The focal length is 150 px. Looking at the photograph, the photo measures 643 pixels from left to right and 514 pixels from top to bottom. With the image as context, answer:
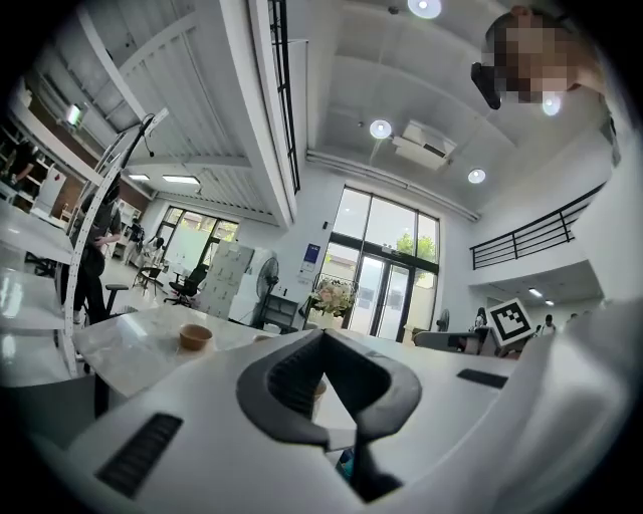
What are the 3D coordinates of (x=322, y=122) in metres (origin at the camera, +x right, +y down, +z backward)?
(0.012, -3.878, -3.540)

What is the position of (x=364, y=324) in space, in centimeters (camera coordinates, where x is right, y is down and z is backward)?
(110.8, 176.3, -369.1)

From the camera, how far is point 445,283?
12.478 feet

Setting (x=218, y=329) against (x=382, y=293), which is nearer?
(x=218, y=329)

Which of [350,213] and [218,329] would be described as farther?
[350,213]

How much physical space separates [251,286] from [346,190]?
154.14 inches

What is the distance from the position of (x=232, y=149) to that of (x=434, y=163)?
500.4 cm

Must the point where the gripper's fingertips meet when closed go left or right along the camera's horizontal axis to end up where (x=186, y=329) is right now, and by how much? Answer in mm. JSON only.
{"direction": "left", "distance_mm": 472}

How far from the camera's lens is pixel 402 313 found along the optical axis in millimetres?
3798

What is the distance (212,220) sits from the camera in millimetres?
4092

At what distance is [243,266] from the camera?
3118 millimetres

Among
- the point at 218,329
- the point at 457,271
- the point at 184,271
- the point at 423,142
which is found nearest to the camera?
the point at 218,329

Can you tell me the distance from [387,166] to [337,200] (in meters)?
2.103

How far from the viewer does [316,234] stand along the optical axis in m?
3.897

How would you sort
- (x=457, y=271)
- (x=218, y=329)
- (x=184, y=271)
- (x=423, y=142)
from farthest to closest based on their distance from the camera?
1. (x=457, y=271)
2. (x=184, y=271)
3. (x=423, y=142)
4. (x=218, y=329)

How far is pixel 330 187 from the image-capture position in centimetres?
431.4

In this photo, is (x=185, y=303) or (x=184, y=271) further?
(x=184, y=271)

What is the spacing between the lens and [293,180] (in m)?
3.606

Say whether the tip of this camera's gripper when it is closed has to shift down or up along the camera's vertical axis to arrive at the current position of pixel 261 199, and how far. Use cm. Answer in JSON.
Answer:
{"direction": "up", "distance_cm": 138.9}

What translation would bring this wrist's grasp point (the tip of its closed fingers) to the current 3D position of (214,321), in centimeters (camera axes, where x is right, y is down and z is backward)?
(-55.2, 27.6, -53.7)

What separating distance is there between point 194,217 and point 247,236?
7.794 feet

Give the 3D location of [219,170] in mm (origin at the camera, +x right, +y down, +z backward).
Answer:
(-1983, -1699, -2394)

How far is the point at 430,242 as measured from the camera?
4.451m

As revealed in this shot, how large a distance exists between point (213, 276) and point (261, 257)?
1201 millimetres

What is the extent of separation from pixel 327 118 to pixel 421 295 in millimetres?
6001

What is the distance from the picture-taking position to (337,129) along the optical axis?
12.723ft

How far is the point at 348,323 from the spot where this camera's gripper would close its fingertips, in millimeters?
3953
